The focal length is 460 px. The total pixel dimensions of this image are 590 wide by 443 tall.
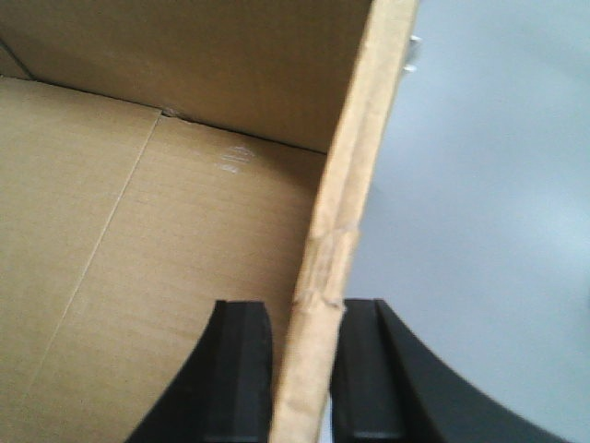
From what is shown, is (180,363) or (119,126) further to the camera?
(119,126)

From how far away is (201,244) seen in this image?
0.30 metres

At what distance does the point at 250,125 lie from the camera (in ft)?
1.00

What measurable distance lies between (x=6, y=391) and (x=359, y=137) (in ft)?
0.89

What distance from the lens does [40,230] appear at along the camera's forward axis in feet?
1.00

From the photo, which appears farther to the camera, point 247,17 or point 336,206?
point 247,17

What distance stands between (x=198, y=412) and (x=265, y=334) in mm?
26

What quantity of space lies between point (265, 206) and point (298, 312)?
0.709ft

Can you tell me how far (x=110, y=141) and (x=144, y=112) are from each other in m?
0.03

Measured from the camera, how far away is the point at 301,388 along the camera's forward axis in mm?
88

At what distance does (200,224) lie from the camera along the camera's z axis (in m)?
0.30

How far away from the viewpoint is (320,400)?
88mm

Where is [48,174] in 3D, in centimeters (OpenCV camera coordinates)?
(-17.2, -2.1, 32.2)

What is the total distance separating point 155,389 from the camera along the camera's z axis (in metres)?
0.26

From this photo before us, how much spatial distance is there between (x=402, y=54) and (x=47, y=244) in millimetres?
273

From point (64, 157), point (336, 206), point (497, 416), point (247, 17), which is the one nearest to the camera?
point (497, 416)

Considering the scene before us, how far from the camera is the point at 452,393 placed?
7.0 cm

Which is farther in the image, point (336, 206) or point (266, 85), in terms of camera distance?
point (266, 85)

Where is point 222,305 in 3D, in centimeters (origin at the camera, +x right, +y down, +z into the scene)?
(-1.7, 2.3, 10.5)

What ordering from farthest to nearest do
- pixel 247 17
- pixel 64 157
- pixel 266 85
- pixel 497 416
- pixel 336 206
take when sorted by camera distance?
1. pixel 64 157
2. pixel 266 85
3. pixel 247 17
4. pixel 336 206
5. pixel 497 416

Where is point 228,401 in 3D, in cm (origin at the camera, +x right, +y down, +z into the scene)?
(-1.1, 3.2, 7.4)

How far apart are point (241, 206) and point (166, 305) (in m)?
0.08

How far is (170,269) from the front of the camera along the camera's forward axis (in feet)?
0.95
